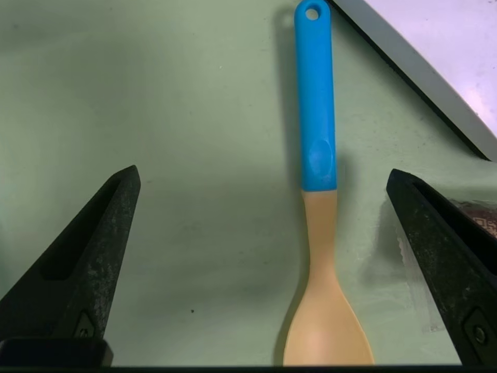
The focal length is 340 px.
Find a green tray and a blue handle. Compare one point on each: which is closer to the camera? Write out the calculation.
Green tray: pixel (88, 86), depth ≈ 15.6 cm
Blue handle: pixel (314, 77), depth ≈ 13.4 cm
Compare the depths: 13.4 < 15.6
Answer: blue handle
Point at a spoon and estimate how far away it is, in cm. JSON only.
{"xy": [326, 342], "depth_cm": 15.3}
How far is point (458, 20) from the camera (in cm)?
11.7
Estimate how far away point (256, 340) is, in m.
0.158
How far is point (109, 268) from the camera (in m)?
0.090
